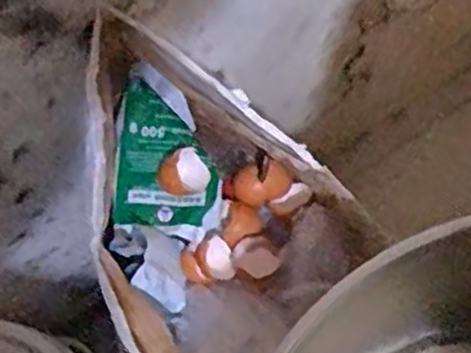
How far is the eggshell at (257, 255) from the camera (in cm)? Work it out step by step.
Endpoints: (233, 259), (281, 259)
True span ≈ 4.4 cm
Span in pixels = 281 − 233 = 48 px
Focal length ≈ 720 px
Distance = focal length × true span ÷ span in pixels = 720 × 4.4 ÷ 48 = 66.0 cm
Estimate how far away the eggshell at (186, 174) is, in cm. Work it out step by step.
Endpoints: (156, 175), (211, 175)
True span ≈ 4.9 cm
Span in pixels = 211 − 156 = 55 px
Distance = focal length × true span ÷ span in pixels = 720 × 4.9 ÷ 55 = 64.1 cm
